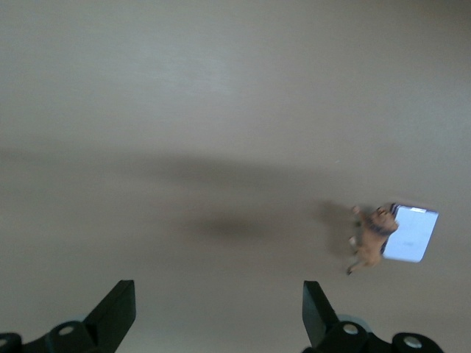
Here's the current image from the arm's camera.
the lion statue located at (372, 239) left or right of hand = right
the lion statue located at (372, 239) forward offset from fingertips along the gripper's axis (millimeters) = 230
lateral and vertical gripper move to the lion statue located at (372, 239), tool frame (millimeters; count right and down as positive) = 199, 42
